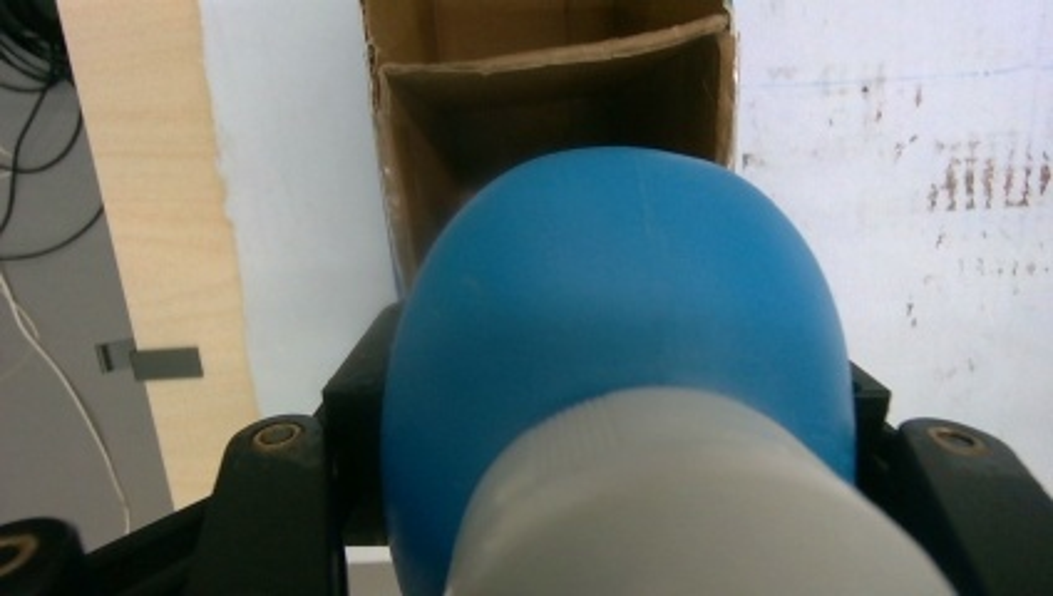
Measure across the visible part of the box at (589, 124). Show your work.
True span ≈ 10.0 cm
Endpoints: (377, 146), (730, 110)
Span in pixels = √((730 - 377)² + (146 - 110)²) = 355 px
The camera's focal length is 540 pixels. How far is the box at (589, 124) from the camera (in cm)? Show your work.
Distance from the camera = focal length × true span / span in pixels = 540 × 10.0 / 355 = 15.2 cm
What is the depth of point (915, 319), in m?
0.337
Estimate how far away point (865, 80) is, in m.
0.304
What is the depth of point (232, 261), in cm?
33.8
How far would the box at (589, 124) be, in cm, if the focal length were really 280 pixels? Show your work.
Distance from the camera = focal length × true span / span in pixels = 280 × 10.0 / 355 = 7.9 cm
